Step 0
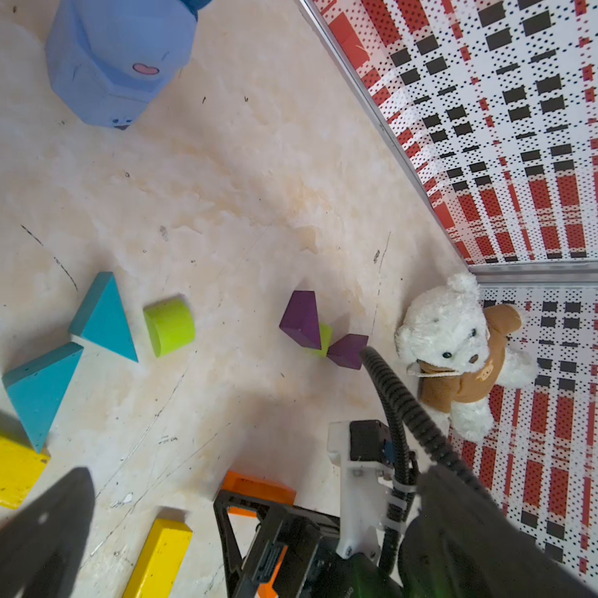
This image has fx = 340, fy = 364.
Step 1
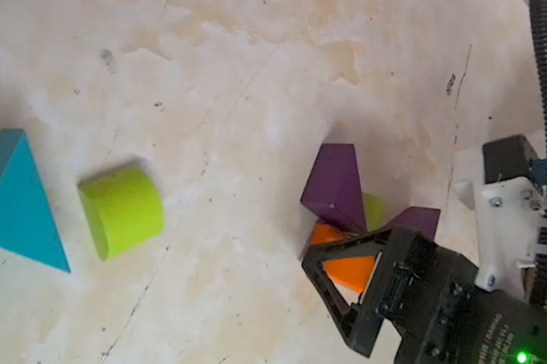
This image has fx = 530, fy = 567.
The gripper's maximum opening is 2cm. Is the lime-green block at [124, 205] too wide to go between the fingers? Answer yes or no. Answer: yes
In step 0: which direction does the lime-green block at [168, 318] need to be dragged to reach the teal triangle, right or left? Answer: left
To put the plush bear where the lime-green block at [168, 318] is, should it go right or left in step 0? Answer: left
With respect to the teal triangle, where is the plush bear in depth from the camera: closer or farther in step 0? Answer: farther
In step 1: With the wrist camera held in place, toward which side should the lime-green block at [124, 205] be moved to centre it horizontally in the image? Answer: right
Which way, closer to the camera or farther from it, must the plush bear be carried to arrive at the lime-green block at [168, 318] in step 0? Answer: closer
